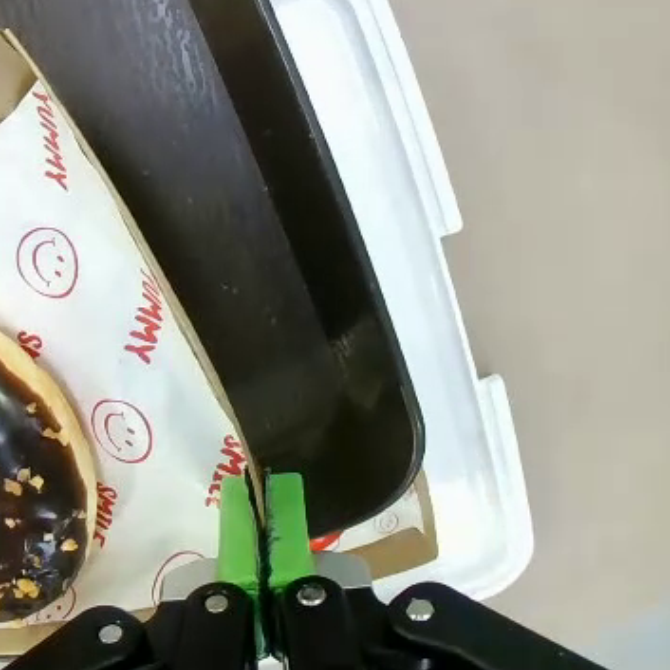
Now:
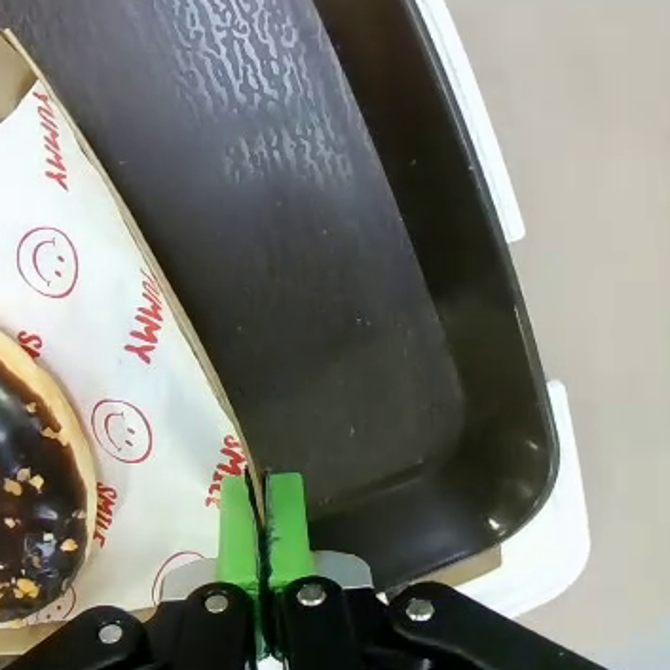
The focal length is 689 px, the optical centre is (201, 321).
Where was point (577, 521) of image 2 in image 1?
[521, 516]
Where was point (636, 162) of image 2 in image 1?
[589, 160]
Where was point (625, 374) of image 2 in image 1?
[574, 373]
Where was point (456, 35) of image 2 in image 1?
[400, 31]
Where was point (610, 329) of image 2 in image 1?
[557, 327]
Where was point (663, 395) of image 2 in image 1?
[615, 395]
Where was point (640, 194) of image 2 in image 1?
[592, 193]
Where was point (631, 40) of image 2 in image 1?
[586, 38]
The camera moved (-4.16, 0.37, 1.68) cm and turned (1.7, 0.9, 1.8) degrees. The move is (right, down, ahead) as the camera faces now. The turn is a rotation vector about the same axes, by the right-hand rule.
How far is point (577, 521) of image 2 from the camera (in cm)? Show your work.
Match in image 1: (521, 516)
Lens distortion: too large to triangulate
Depth ≈ 41.8 cm
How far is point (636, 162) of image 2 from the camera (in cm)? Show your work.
Match in image 1: (589, 160)
Lens distortion: too large to triangulate
Depth ≈ 37.3 cm
